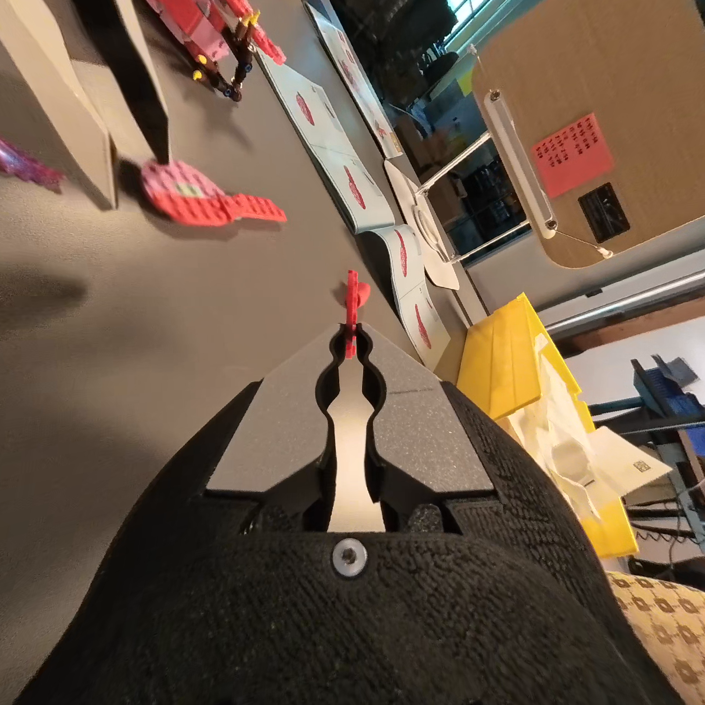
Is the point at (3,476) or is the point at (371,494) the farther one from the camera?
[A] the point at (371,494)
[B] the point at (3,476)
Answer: A
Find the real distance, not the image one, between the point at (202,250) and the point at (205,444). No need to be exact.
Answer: 5 inches
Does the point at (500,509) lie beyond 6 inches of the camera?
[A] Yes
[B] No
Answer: B
